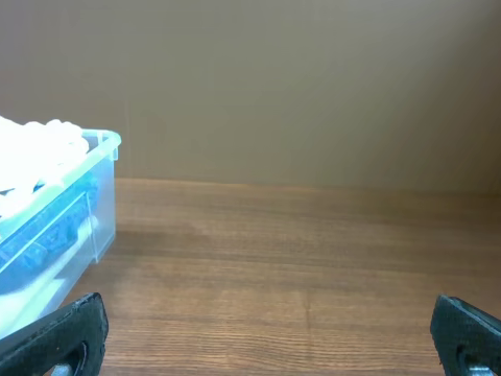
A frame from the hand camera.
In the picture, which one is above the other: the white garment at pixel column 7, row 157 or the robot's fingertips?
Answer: In the picture, the white garment at pixel column 7, row 157 is above the robot's fingertips.
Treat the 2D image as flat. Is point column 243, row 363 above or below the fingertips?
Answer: Point column 243, row 363 appears below the fingertips in the 2D image.
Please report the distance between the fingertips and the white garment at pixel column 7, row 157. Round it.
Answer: Something like 14 in.
